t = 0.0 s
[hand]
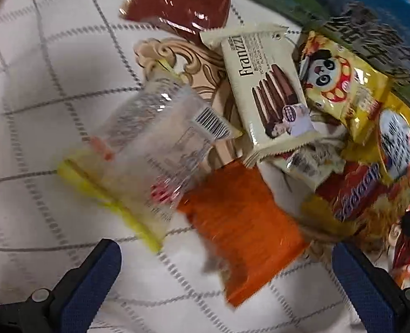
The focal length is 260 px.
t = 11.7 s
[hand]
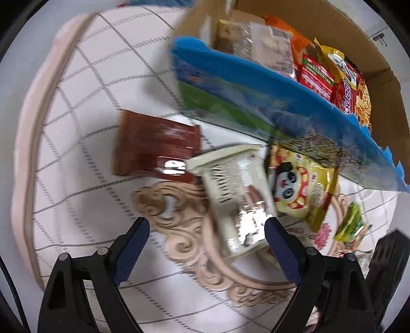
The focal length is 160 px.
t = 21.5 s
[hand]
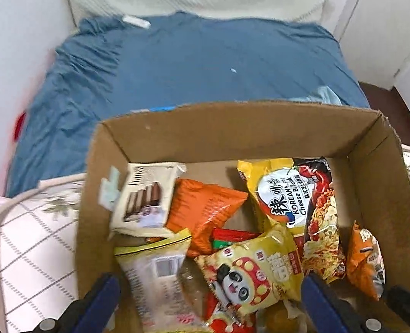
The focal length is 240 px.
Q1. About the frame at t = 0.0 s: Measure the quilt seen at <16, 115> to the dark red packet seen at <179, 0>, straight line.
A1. 5.6 inches.

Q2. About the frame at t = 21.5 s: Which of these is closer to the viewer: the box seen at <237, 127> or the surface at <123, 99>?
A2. The box seen at <237, 127>.

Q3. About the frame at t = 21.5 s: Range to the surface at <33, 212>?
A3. 10.0 inches.

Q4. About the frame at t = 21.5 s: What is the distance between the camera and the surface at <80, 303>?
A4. 2.8 inches.

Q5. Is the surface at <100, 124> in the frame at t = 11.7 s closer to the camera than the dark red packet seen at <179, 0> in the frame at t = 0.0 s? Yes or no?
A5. Yes.

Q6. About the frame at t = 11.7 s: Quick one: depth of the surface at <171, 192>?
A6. 5.7 inches.

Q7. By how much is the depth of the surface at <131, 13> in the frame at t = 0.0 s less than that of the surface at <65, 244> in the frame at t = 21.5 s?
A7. 3.6 inches.

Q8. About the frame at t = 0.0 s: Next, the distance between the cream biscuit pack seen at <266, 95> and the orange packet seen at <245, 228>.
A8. 3.9 inches.

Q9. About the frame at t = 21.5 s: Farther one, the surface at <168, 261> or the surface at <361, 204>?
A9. The surface at <361, 204>.

